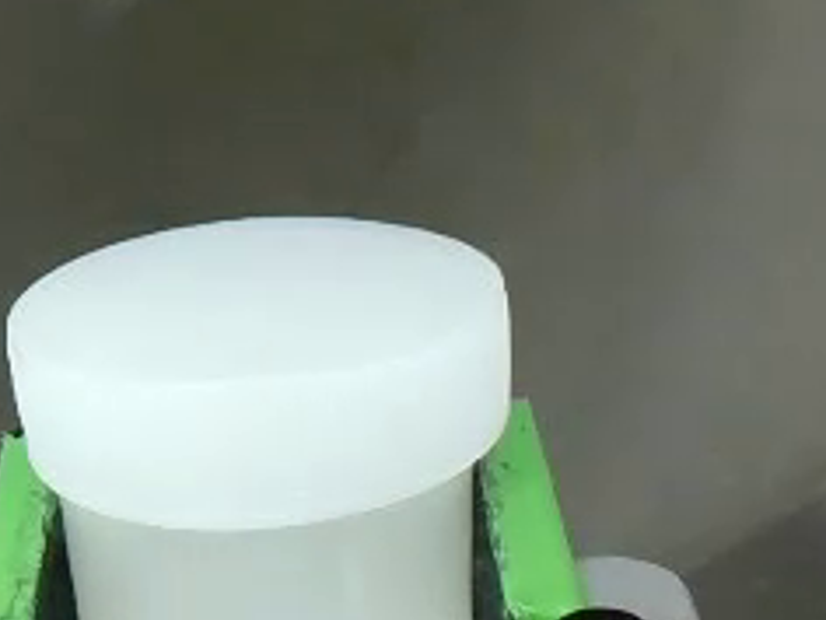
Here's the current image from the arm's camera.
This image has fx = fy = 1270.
Let's figure out how wide the white cap is.
a: 20.0 cm b: 9.7 cm c: 4.7 cm
c: 4.7 cm
Camera distance of the white cap?
a: 19.6 cm b: 10.9 cm c: 6.1 cm d: 3.4 cm
b: 10.9 cm
